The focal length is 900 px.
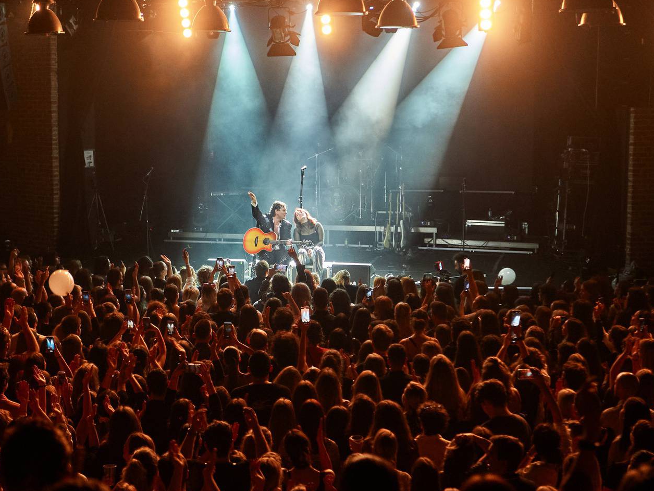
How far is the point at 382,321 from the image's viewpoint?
726 cm

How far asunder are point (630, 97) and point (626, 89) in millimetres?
128

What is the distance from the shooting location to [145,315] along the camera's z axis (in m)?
8.32

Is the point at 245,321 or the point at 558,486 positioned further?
the point at 245,321

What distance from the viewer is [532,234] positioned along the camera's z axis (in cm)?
1624

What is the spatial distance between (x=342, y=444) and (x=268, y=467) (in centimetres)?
94

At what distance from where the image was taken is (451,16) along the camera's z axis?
10905 mm

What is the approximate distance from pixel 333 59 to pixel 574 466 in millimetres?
15154

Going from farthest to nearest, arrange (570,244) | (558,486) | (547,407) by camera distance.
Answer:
1. (570,244)
2. (547,407)
3. (558,486)

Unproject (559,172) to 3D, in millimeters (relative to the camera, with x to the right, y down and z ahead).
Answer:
(3967, -1239, 15728)

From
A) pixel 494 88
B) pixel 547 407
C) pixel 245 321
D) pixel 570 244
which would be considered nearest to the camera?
pixel 547 407

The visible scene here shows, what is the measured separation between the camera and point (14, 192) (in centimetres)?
1451

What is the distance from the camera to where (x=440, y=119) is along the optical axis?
684 inches

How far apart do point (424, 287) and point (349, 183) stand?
9255 millimetres

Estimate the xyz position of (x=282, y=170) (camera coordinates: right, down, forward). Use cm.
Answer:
(-90, -150, 1804)

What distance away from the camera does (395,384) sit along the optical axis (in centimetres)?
539

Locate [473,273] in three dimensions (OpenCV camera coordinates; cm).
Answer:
(155, 29, 965)

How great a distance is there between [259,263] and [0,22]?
546 centimetres

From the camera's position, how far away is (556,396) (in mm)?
5384

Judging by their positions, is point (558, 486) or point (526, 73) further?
point (526, 73)

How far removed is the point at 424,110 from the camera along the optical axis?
1748cm

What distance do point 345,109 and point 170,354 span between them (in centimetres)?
1196
